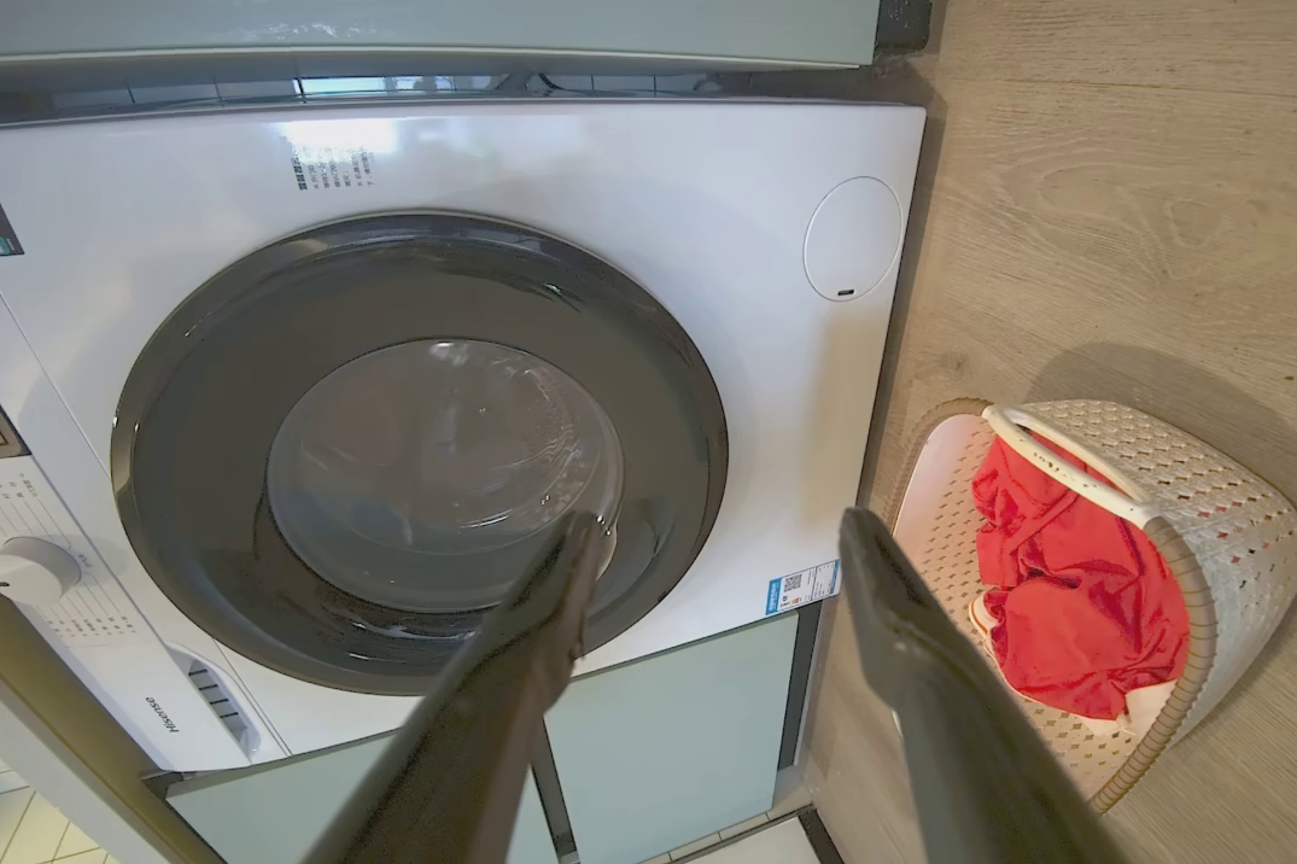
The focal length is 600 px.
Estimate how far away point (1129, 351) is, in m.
0.435
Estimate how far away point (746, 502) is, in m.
0.689
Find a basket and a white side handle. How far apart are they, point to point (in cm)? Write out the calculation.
Basket: pixel (1222, 525), depth ≈ 30.2 cm
White side handle: pixel (1008, 420), depth ≈ 35.5 cm
Offset across the image ≈ 10.4 cm
Depth offset = 35.5 − 30.2 = 5.3 cm
Straight-line distance = √(offset across the image² + depth offset²) = √(10.4² + 5.3²) = 11.7 cm
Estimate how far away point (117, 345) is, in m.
0.405
